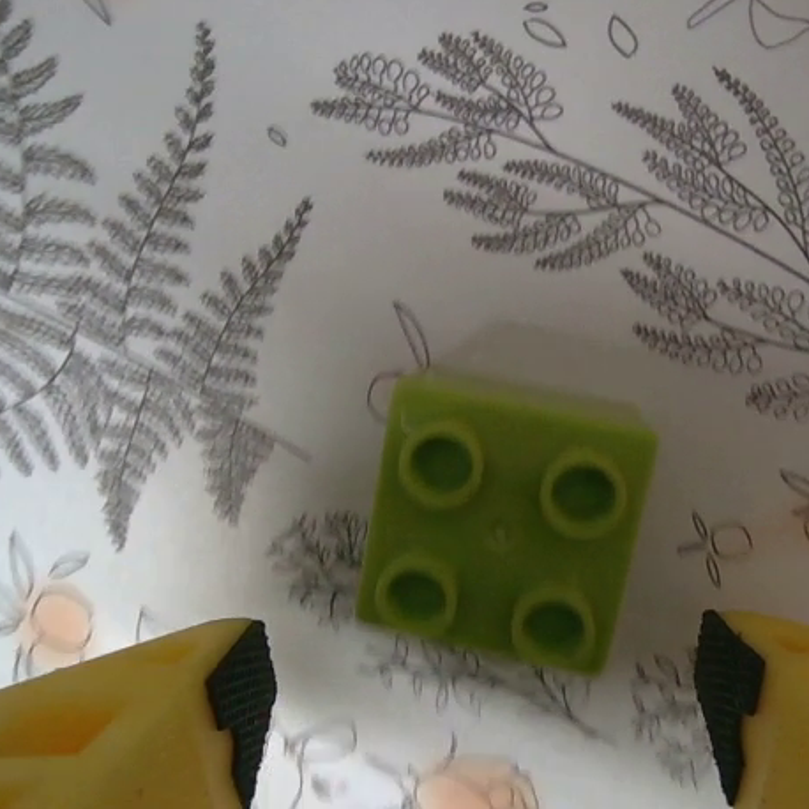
Which way should you move, and how far in each direction, so you point directly at the light-green square brick at (506,523)? A rough figure will do. right: 0 centimetres / up: 2 centimetres
How far is the light-green square brick at (506,523) from where the picture was taken? A rough figure will do. roughly 8 centimetres
